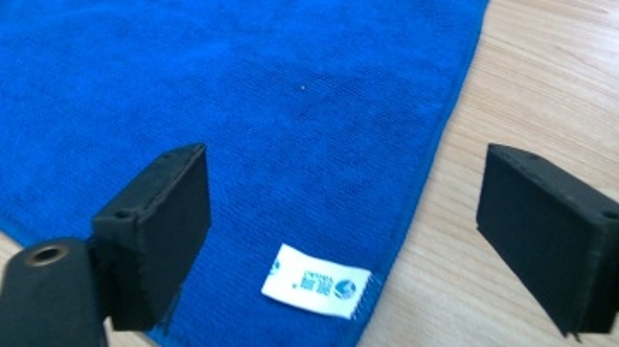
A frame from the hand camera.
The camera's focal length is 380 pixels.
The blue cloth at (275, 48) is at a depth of 22 centimetres.
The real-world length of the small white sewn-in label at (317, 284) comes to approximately 4 centimetres.
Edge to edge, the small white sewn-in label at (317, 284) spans 2 centimetres.
